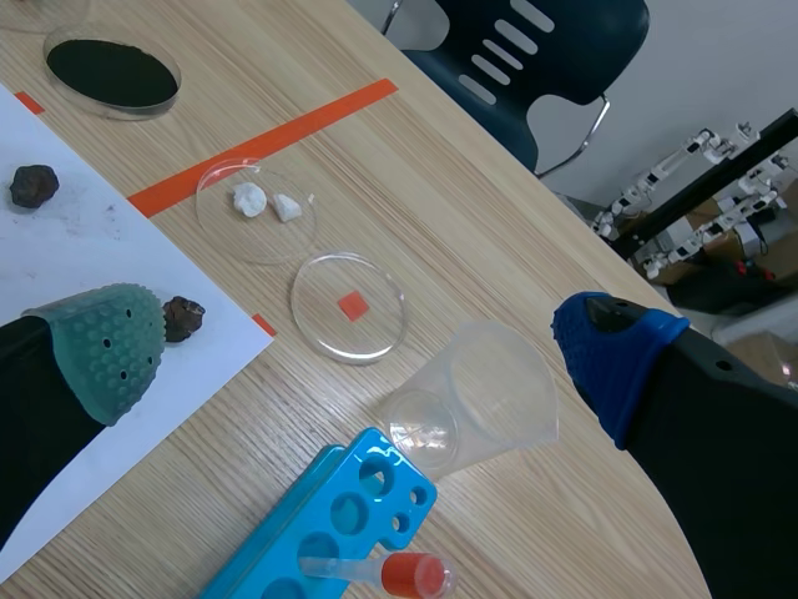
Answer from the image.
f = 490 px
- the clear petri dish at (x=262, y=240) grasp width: 89 millimetres.
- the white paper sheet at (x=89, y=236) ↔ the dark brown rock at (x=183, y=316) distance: 83 millimetres.
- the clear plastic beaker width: 68 millimetres.
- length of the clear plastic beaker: 112 millimetres.
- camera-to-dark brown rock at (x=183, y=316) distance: 282 millimetres.
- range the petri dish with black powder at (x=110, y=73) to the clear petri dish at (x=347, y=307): 249 millimetres.
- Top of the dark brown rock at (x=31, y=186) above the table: 20 millimetres.
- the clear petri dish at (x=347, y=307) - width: 91 millimetres.
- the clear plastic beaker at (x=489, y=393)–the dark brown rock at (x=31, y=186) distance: 297 millimetres.
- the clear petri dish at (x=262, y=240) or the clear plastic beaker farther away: The clear petri dish.
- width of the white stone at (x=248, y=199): 23 millimetres.
